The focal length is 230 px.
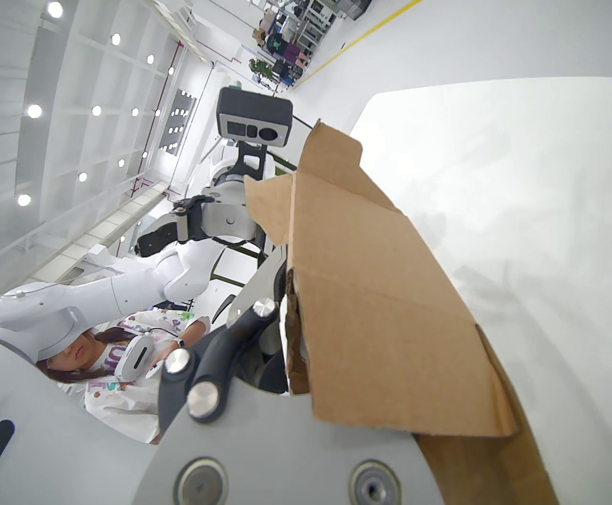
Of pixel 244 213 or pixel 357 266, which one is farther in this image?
pixel 244 213

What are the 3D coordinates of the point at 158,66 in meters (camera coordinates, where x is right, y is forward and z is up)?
(-3.409, 5.253, 4.178)

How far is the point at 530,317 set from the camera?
16.7cm

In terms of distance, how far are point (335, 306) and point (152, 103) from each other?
300.64 inches

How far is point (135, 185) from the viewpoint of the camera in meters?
6.149

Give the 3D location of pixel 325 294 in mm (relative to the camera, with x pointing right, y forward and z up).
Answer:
(8, 72, -17)

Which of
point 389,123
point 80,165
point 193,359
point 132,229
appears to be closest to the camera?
point 193,359

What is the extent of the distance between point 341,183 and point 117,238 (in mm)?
6785

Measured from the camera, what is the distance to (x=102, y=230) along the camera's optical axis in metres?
5.200

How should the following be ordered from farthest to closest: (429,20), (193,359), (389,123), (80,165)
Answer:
(80,165) > (429,20) > (389,123) > (193,359)

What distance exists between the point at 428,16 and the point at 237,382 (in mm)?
2342

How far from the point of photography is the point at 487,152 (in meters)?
0.247

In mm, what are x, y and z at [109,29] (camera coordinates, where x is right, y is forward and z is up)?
(-3346, 3590, 3694)

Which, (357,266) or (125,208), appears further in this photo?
(125,208)

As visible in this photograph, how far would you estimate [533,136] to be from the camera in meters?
0.205

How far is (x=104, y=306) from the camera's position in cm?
43.8

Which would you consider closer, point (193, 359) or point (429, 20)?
point (193, 359)

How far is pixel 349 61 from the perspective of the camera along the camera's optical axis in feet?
8.252

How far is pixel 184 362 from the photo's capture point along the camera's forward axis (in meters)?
0.066

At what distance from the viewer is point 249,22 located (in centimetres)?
423.6

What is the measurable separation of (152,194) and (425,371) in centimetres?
735.5

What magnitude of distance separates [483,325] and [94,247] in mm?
6482

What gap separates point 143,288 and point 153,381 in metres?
0.555
